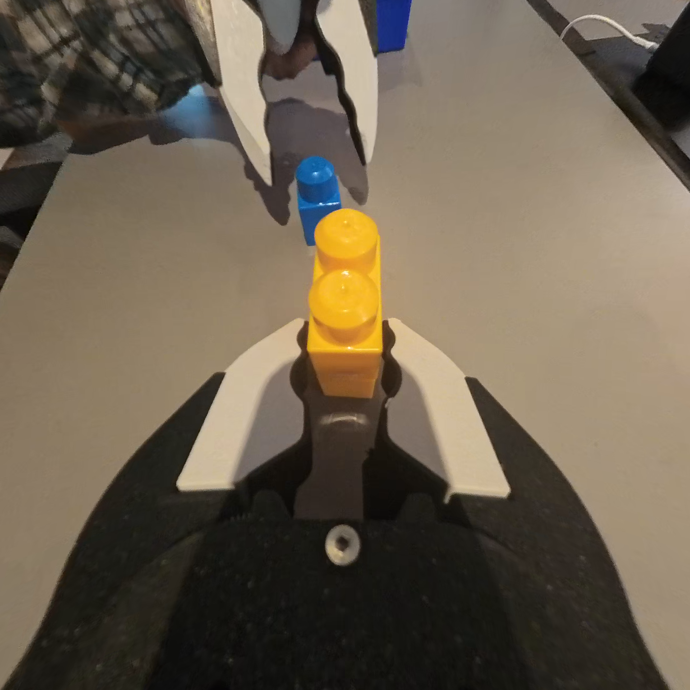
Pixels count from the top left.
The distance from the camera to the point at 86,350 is twenty-one centimetres.
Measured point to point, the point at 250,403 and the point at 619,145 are thirty-nine centimetres apart.
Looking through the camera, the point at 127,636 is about four centimetres away.
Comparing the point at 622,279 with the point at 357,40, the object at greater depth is the point at 622,279.
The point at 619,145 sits twenty-seven centimetres from the camera.
